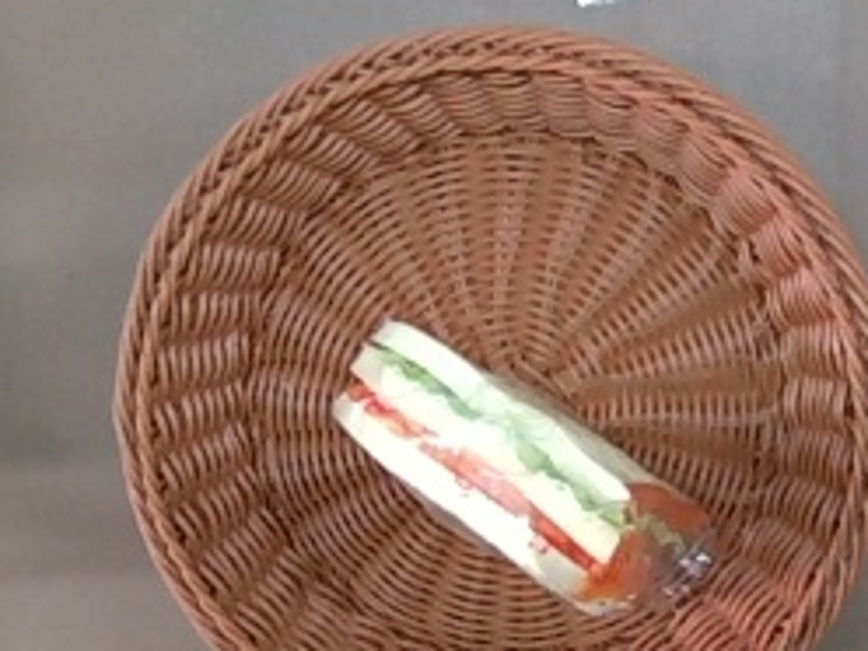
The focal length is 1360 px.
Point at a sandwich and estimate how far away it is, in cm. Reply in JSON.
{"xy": [533, 481], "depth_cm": 46.7}
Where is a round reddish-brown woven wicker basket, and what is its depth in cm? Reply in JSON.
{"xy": [540, 194], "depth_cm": 54.1}
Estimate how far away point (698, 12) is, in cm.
54.1
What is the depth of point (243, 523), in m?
0.553
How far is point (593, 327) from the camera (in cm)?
54.9
